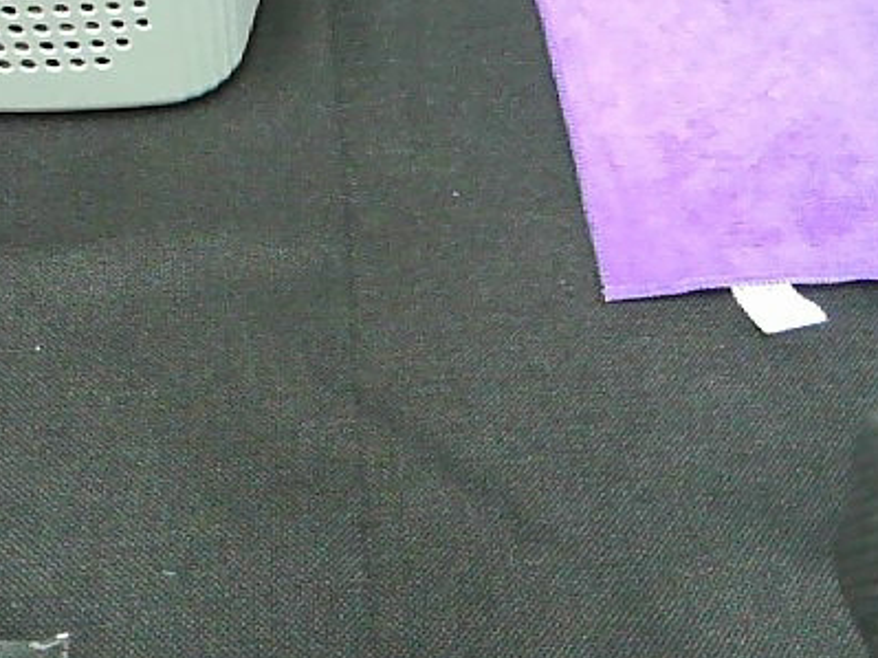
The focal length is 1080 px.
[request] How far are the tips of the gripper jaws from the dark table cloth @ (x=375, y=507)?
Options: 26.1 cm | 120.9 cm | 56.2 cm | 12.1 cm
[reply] 26.1 cm
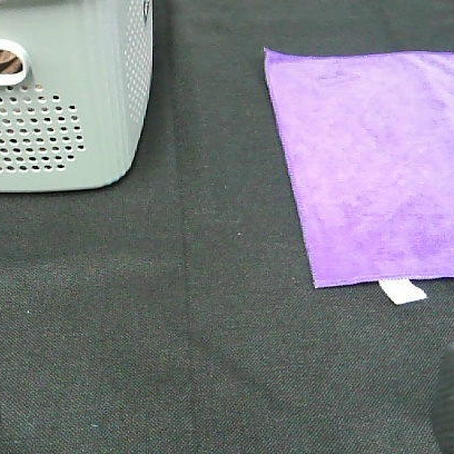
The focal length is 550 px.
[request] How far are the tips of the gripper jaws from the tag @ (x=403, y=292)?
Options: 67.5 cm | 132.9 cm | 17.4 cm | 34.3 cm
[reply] 34.3 cm
